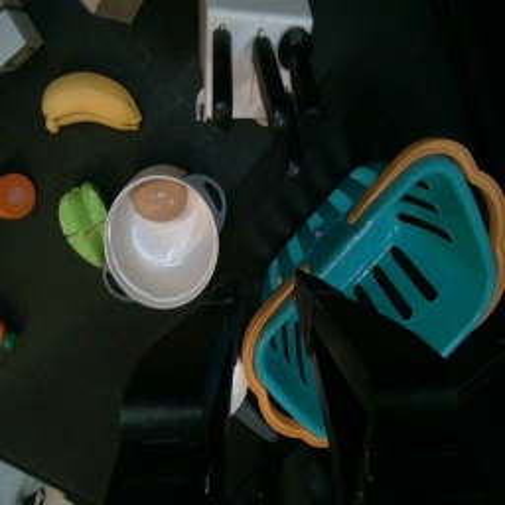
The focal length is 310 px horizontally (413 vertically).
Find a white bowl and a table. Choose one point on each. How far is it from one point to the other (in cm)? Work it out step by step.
White bowl: pixel (164, 243), depth ~ 37.9 cm
Table: pixel (60, 338), depth ~ 40.2 cm
Gap in the image plane ~ 17.2 cm
Depth gap = 40.2 - 37.9 = 2.3 cm
Total distance = sqrt(gap in the image plane**2 + depth gap**2) = sqrt(17.2**2 + 2.3**2) = 17.4 cm
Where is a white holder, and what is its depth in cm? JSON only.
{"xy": [241, 46], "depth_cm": 20.2}
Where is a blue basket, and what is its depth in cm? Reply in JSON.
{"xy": [405, 267], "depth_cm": 39.9}
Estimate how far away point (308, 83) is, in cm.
18.1
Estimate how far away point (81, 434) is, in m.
0.470
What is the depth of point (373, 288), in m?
0.430
